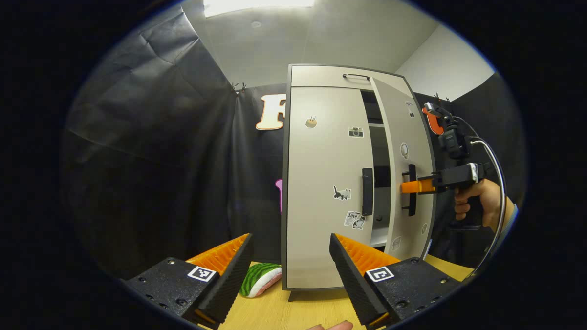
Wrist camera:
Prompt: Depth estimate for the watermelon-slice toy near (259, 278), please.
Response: around 465mm

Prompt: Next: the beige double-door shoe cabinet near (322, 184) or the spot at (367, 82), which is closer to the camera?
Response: the beige double-door shoe cabinet near (322, 184)

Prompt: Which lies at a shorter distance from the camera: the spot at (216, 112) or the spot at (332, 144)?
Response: the spot at (332, 144)

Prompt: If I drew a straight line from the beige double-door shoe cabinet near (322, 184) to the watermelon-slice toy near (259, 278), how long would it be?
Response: around 512mm

